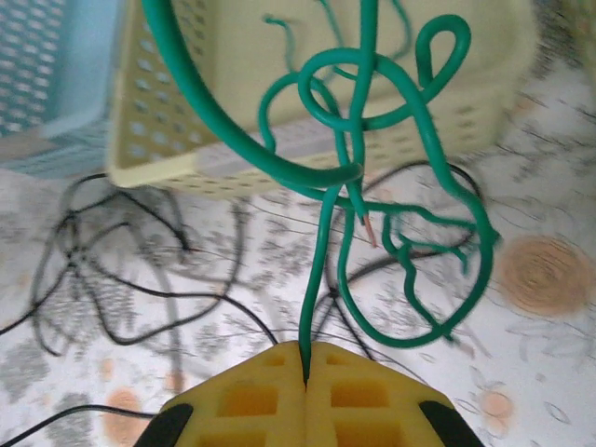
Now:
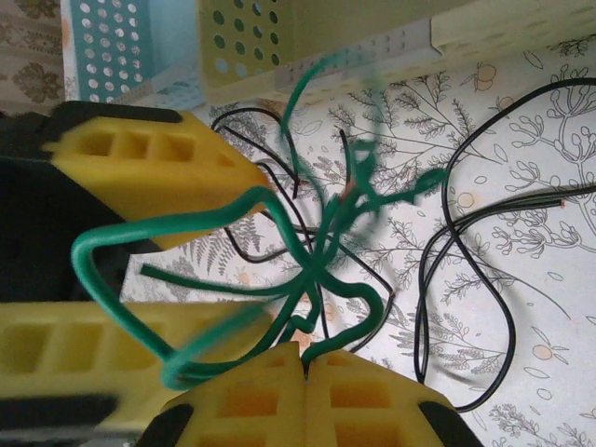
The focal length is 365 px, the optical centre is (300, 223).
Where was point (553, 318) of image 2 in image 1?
hidden
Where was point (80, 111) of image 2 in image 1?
moved
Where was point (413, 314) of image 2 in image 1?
hidden
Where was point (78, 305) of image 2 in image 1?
out of view
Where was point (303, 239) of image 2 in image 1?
[183, 318]
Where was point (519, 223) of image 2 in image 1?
[395, 305]
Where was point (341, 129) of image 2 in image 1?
[237, 206]
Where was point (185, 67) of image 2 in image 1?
[83, 118]
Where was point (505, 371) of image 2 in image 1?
out of view
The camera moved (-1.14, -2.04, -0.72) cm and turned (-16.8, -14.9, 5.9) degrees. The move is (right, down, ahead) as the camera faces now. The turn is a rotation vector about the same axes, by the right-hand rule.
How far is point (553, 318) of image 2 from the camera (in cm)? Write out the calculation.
In image 1: hidden, so can't triangulate
Estimated depth ≈ 18.5 cm
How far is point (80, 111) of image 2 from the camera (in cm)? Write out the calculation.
In image 1: it moved, so can't triangulate
Estimated depth ≈ 11.1 cm
